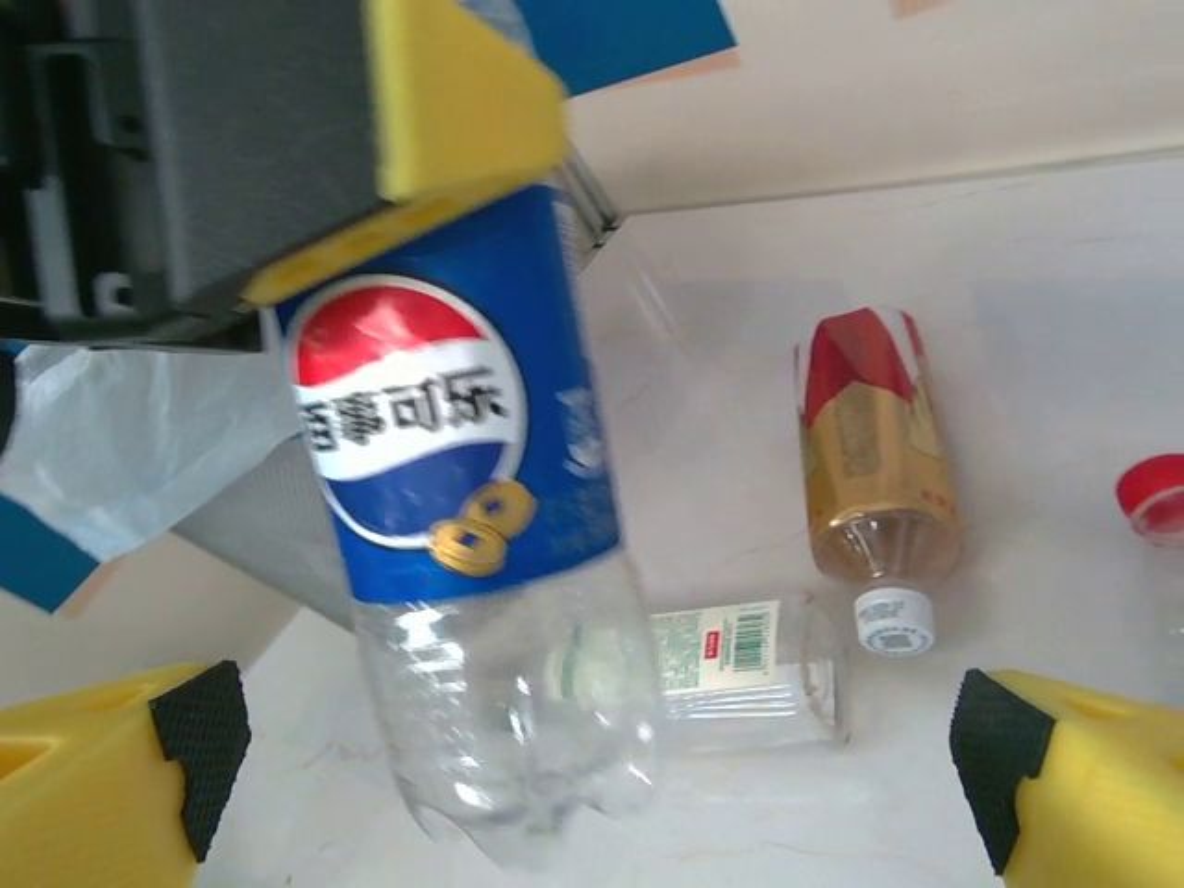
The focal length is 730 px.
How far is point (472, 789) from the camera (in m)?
0.151
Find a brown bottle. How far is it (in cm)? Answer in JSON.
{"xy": [885, 535], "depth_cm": 31.1}
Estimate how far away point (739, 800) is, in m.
0.323
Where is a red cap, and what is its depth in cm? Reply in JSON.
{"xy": [1149, 491], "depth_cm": 27.2}
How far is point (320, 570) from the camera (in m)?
0.432
